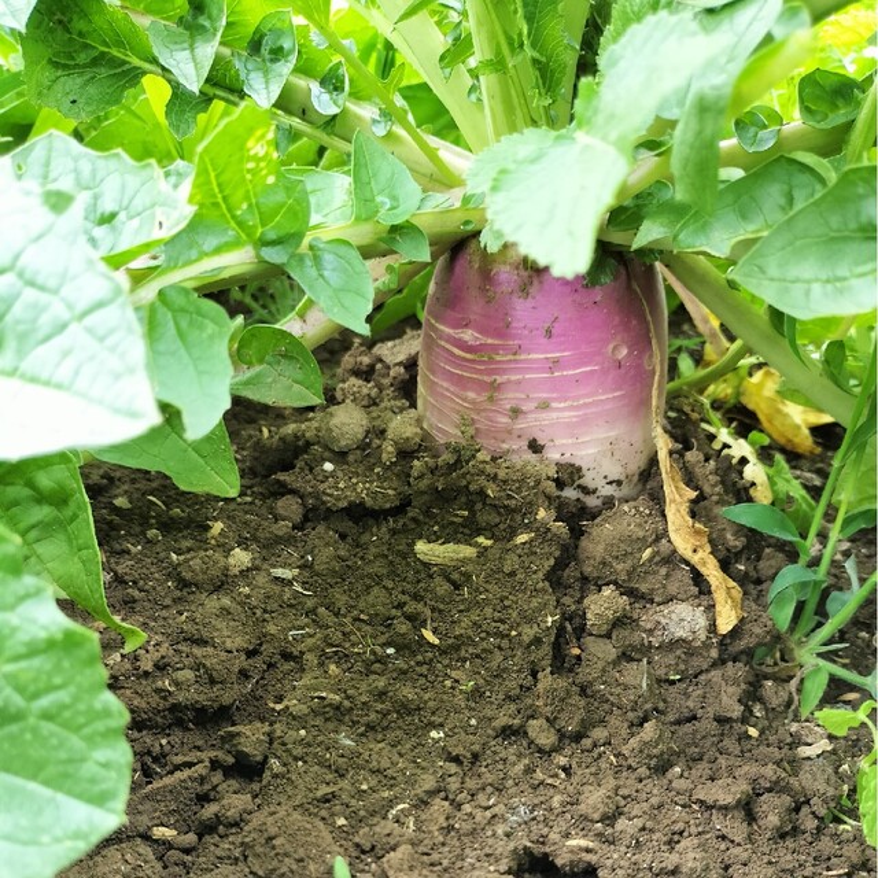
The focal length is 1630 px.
Tell me whether the green stem at (759,334) is closer to the camera than the dried yellow leaf at (781,413).
A: No
B: Yes
Answer: B: Yes
Checking: how far is the purple turnip at (545,362) from my camera right now?
A: 62.1 cm
B: 34.9 cm
C: 110.7 cm
Answer: A: 62.1 cm
Length of the straight line joining the dried yellow leaf at (781,413) and the purple turnip at (545,362)?
A: 16.2 cm
B: 25.1 cm
Answer: A: 16.2 cm
